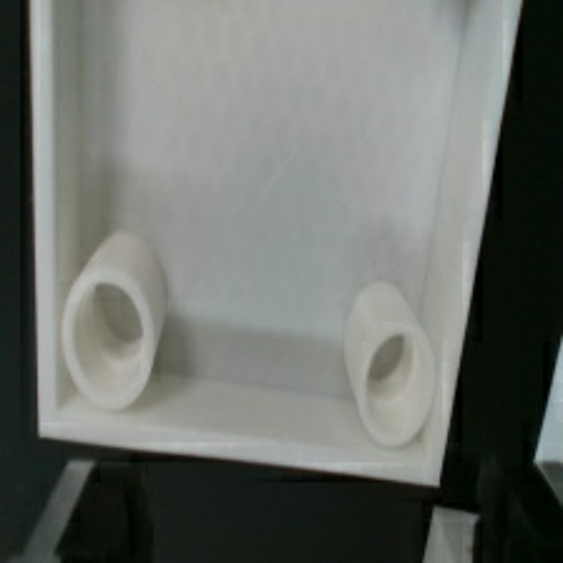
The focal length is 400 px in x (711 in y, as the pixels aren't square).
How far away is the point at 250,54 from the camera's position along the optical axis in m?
0.16

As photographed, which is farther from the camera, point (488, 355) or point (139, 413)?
point (488, 355)

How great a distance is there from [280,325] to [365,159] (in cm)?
5.5

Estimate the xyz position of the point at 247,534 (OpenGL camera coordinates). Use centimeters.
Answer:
(-1.9, -7.3, -20.1)

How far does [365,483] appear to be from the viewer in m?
0.20

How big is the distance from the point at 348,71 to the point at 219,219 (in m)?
0.06

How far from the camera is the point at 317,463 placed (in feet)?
0.53

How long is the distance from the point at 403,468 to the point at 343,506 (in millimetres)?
56

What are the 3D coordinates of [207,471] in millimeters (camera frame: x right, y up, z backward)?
(-38, -53, -192)

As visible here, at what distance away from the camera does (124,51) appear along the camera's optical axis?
152 millimetres

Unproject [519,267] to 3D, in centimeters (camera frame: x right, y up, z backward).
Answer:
(11.0, 0.2, -18.9)

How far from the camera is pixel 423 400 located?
15.4 cm

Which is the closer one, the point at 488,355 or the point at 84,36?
the point at 84,36

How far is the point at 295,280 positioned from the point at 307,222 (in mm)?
16

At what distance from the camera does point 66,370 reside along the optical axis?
0.495 feet

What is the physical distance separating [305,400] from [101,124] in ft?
0.35

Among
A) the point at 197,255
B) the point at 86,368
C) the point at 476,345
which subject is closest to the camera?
the point at 86,368

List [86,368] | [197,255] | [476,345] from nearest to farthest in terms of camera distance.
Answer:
[86,368]
[197,255]
[476,345]

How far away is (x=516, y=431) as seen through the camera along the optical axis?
0.678 feet

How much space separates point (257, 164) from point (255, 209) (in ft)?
0.04

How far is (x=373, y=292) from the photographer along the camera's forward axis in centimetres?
16.7

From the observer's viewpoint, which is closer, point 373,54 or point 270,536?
point 373,54

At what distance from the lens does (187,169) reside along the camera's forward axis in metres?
0.16
